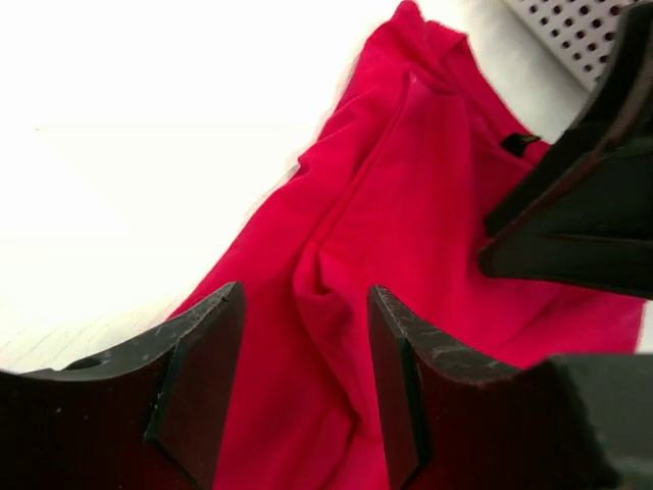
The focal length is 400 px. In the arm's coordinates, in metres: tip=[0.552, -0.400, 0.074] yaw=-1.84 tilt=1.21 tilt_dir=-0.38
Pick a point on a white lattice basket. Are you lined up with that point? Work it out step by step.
White lattice basket: pixel (576, 30)
Spot straight below the gripper: (282, 310)
Gap right in the picture ≈ 0.181 m
Gap up in the picture ≈ 0.186 m
Picture right, in the arm's axes = (cos(yaw), sin(yaw)) = (cos(-1.84), sin(-1.84)) = (-0.266, -0.964)
Picture up, in the arm's axes = (-sin(yaw), cos(yaw)) = (0.964, -0.266)
Move = gap right · picture right + gap up · picture up = 0.181 · (-0.266, -0.964) + 0.186 · (0.964, -0.266) = (0.131, -0.224) m
New position = tip + move = (0.552, -0.400) + (0.131, -0.224) = (0.683, -0.624) m
Distance to move = √(0.131² + (-0.224)²) = 0.259 m
Lined up (within 0.02 m)? 0.259 ≥ 0.02, so no
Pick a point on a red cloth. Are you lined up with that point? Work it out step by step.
Red cloth: pixel (386, 201)
Spot straight below the gripper: (282, 310)
Gap right in the picture ≈ 0.051 m
Gap up in the picture ≈ 0.059 m
Picture right, in the arm's axes = (cos(yaw), sin(yaw)) = (cos(-1.84), sin(-1.84)) = (-0.266, -0.964)
Picture up, in the arm's axes = (-sin(yaw), cos(yaw)) = (0.964, -0.266)
Move = gap right · picture right + gap up · picture up = 0.051 · (-0.266, -0.964) + 0.059 · (0.964, -0.266) = (0.043, -0.065) m
New position = tip + move = (0.552, -0.400) + (0.043, -0.065) = (0.595, -0.465) m
Distance to move = √(0.043² + (-0.065)²) = 0.078 m
Lined up (within 0.02 m)? 0.078 ≥ 0.02, so no
